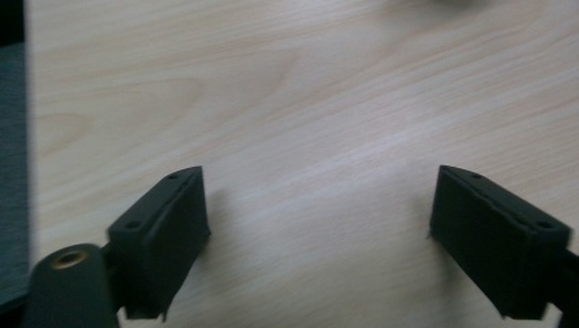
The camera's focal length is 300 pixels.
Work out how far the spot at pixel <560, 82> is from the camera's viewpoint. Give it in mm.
About 124 mm from the camera.
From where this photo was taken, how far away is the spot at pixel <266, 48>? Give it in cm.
13 cm.
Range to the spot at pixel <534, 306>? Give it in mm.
The spot at pixel <534, 306> sits about 63 mm away.
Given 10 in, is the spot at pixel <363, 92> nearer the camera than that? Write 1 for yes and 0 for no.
1
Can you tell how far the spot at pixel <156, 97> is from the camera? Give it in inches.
I'd say 5 in.
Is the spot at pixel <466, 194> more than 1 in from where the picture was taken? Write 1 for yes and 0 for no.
1
